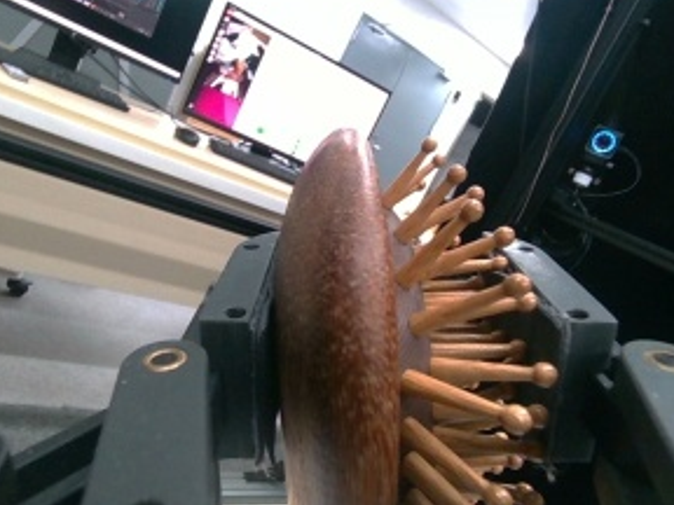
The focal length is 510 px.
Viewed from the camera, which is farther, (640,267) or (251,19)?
(251,19)

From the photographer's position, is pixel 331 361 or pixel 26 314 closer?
pixel 331 361

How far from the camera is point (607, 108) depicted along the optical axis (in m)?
1.348

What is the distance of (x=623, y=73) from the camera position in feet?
4.393

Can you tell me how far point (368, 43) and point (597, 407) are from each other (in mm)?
5175

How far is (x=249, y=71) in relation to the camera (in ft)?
5.161

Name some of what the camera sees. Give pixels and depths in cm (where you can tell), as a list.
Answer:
- wooden bristles (455, 316): 8.8 cm
- wooden desk (12, 164)

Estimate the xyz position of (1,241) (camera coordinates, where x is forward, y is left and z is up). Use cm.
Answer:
(116.7, 78.0, 2.5)

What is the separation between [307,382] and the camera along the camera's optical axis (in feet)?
0.239

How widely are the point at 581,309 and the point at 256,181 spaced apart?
136.8 centimetres

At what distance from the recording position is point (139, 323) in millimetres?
1841

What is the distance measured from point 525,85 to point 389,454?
4.310 feet

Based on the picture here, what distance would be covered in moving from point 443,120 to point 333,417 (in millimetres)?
5746

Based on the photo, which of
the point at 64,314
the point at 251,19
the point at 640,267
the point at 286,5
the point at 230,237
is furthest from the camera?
the point at 286,5

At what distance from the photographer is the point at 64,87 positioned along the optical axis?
4.175ft

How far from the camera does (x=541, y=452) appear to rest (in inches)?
3.21

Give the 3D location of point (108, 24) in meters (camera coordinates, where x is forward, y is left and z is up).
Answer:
(1.394, 0.636, 0.637)

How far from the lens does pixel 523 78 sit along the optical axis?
122.5 cm
